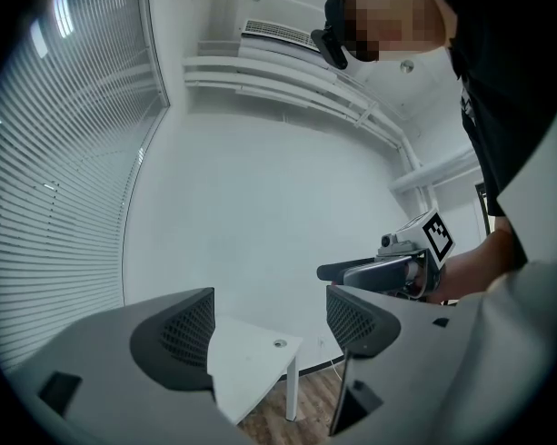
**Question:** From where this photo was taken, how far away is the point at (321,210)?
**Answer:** 125.0 centimetres

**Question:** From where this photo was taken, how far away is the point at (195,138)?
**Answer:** 106.5 centimetres

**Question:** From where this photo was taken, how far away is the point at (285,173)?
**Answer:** 123.4 centimetres

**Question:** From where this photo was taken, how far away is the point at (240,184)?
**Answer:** 108.7 centimetres

